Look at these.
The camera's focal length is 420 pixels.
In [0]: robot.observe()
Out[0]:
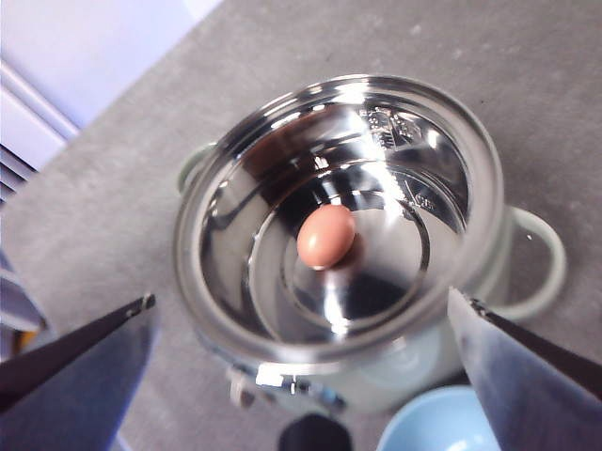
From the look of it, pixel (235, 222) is 365 millimeters from the camera.
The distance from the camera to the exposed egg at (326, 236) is 335 millimeters.
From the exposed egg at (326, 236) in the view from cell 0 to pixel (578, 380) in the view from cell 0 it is 255 millimeters.
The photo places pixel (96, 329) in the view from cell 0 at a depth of 102 millimeters.
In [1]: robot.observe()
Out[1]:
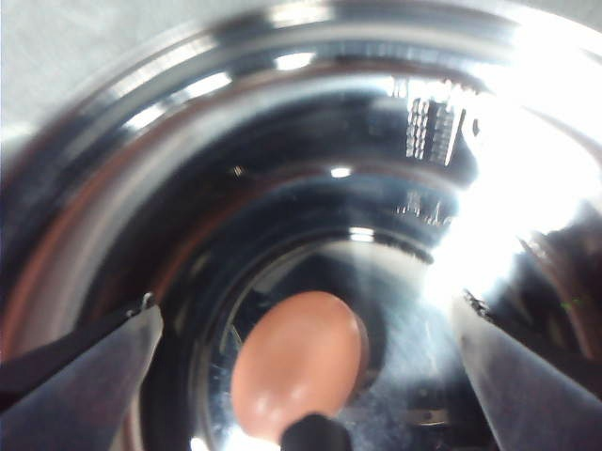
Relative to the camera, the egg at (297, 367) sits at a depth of 141 millimeters.
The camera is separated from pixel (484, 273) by 174 millimeters.
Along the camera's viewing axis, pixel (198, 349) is 195 millimeters out.
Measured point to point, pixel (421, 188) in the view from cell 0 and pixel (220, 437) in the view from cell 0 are 274 millimeters apart.
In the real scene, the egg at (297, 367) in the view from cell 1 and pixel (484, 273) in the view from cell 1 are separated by 87 millimeters, point to point.
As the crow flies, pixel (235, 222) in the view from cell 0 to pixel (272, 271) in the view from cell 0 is 56 millimeters.
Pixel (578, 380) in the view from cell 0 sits 84 millimeters from the camera.
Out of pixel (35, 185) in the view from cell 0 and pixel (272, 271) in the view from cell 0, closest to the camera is pixel (272, 271) in the view from cell 0.
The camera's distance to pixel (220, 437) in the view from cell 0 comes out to 370 millimeters.
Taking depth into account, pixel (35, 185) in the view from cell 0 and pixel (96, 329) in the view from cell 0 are 701 millimeters apart.
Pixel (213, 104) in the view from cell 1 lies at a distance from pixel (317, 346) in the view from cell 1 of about 94 millimeters.
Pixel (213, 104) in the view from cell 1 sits 155 millimeters from the camera.
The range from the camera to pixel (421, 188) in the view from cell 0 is 346 millimeters.
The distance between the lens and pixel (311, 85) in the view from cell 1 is 150 millimeters.
